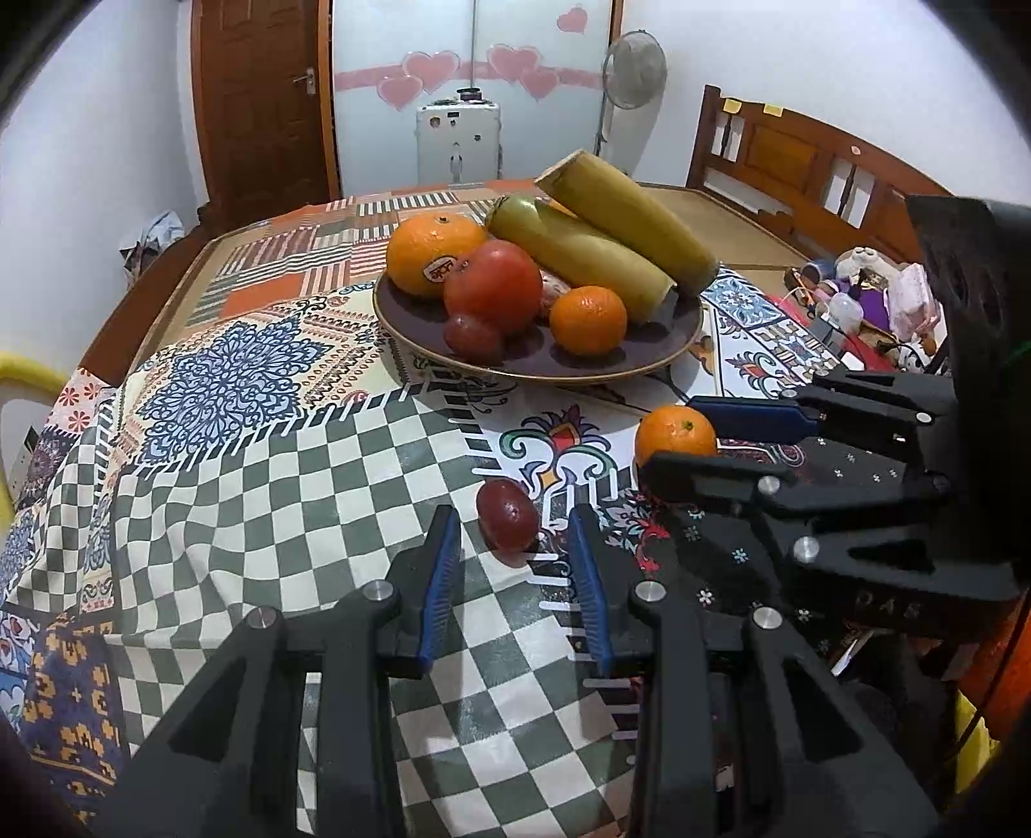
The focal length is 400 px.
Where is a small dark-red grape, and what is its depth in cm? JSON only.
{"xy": [508, 513], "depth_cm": 12.7}
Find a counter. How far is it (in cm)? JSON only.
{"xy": [323, 465], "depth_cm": 15.6}
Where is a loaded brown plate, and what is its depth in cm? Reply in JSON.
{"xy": [671, 352], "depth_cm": 17.9}
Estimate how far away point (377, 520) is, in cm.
13.8
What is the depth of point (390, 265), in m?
0.206
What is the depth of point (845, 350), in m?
0.479
